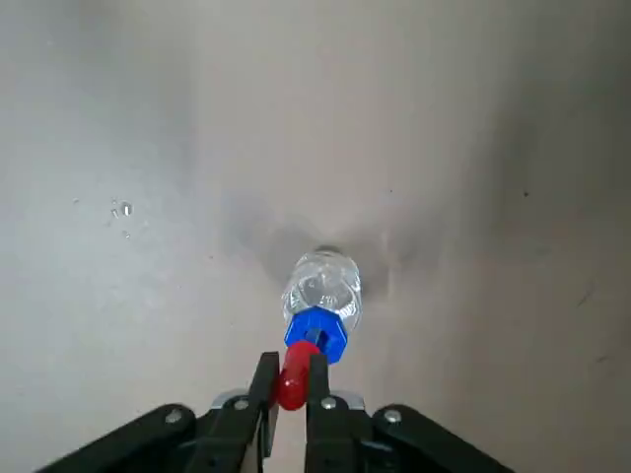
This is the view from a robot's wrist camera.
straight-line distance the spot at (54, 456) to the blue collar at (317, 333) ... 36.3 cm
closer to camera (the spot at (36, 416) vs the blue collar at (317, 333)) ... the blue collar at (317, 333)
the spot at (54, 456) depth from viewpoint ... 38.9 cm
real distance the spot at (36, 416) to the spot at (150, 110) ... 32.6 cm
